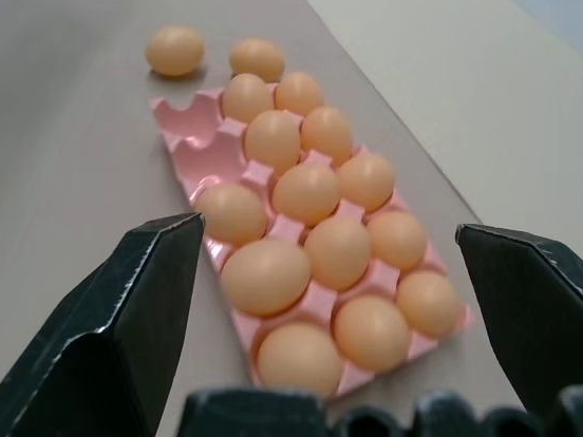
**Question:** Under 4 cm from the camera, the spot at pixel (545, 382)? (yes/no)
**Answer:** no

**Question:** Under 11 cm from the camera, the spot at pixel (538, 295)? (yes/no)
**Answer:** yes

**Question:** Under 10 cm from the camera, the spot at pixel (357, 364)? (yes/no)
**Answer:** no

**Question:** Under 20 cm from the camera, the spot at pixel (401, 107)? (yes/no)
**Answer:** no

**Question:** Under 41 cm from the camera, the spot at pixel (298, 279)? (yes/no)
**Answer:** yes

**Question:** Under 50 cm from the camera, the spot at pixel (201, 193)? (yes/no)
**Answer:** yes

